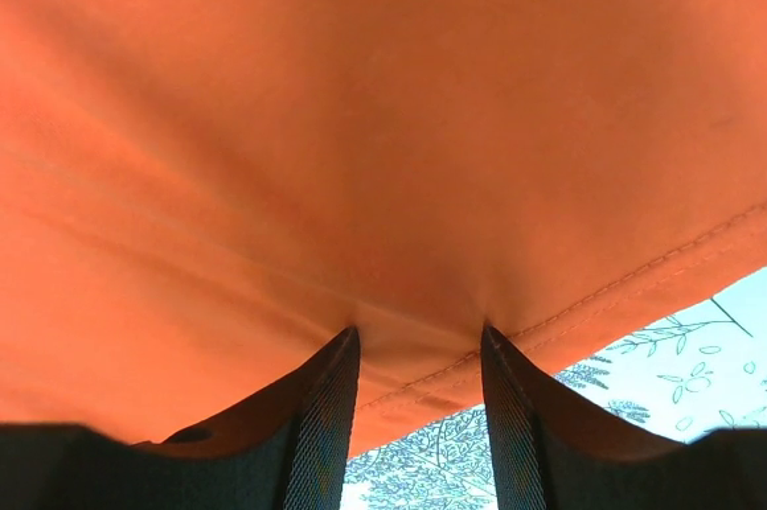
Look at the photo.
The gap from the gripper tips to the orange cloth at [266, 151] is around 0.067 meters.
